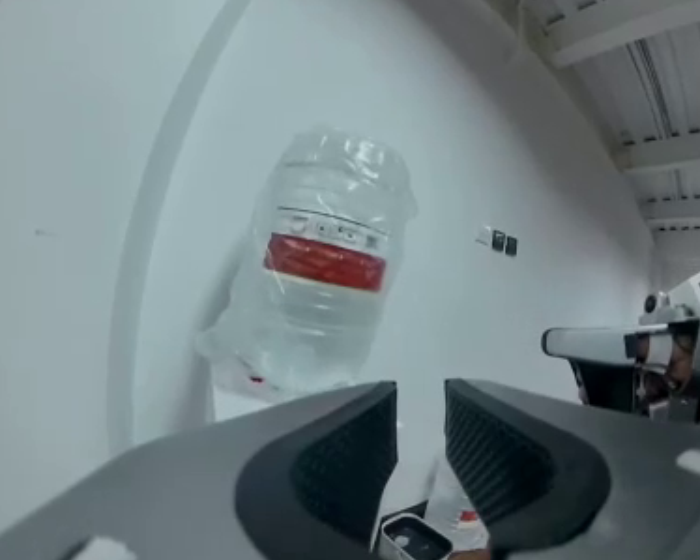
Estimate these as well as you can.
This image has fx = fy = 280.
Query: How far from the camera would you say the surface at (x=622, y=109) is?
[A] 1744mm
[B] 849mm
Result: [A]
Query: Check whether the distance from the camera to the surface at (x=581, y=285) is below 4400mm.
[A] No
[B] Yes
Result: [B]
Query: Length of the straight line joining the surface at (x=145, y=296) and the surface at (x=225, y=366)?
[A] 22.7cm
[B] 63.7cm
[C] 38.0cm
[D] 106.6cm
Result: [C]
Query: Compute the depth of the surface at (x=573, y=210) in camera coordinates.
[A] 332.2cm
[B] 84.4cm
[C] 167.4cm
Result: [C]
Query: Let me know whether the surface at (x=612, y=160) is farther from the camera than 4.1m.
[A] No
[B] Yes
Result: [A]
